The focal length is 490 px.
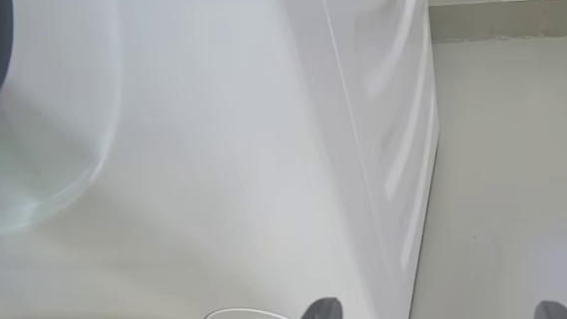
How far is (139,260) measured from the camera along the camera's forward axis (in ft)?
1.26

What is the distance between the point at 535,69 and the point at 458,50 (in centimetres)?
16.6

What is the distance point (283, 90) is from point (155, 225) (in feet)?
0.50

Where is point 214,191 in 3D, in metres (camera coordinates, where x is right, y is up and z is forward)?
(-0.039, -0.020, 0.311)

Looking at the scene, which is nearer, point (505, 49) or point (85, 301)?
point (85, 301)

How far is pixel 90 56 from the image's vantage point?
0.29m

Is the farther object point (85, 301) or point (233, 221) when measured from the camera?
point (85, 301)

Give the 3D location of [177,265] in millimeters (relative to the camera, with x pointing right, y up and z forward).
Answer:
(-75, -78, 376)

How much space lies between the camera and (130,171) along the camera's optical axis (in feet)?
1.05

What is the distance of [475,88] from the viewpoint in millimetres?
781

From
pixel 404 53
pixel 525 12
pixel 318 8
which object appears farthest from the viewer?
pixel 525 12

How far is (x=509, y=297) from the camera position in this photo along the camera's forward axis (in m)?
0.46

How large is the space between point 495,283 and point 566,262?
0.09m

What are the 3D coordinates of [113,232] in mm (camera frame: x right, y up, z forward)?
(-112, -51, 367)

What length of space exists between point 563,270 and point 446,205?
0.17 m

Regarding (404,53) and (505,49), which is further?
(505,49)

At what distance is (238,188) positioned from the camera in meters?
0.30

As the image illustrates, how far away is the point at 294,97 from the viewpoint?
248 millimetres

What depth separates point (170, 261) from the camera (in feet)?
1.22

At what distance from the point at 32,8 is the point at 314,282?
220mm

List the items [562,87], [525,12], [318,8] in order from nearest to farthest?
[318,8]
[562,87]
[525,12]

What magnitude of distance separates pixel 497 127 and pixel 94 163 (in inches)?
21.56

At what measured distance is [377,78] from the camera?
1.175 ft
